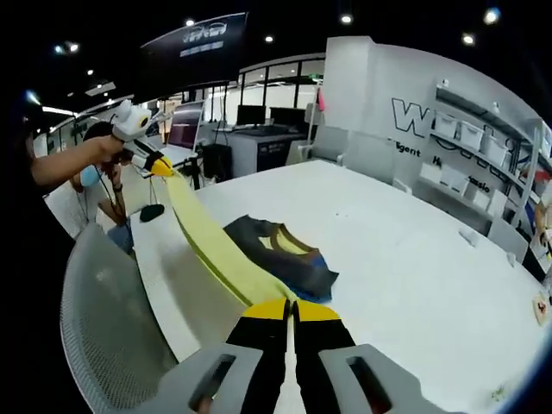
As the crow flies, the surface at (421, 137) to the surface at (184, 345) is 2856 millimeters.
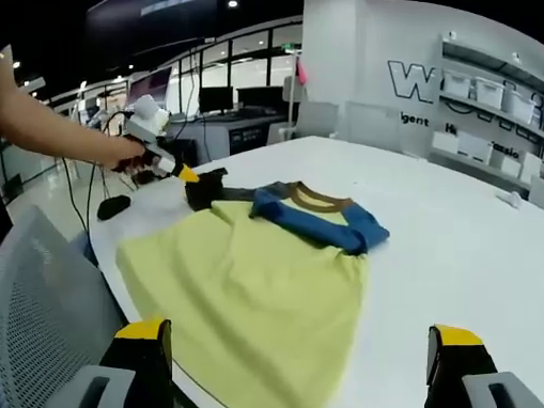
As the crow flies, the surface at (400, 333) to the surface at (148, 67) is 7106 millimeters.
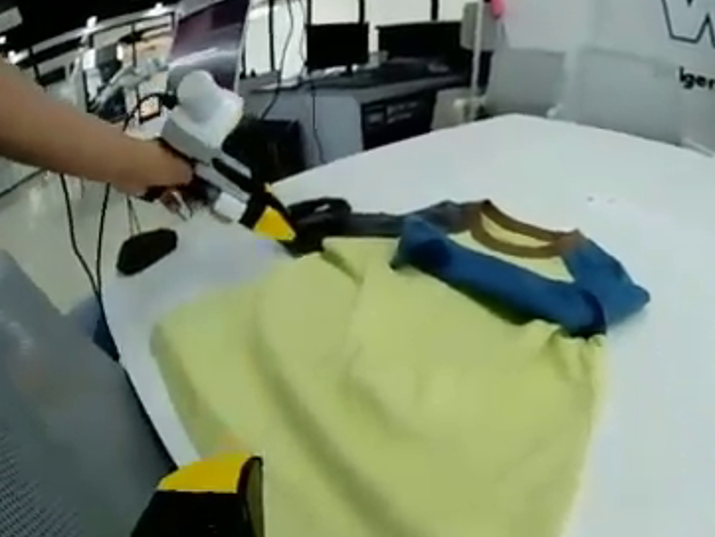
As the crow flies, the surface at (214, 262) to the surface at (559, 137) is 806 millimeters.
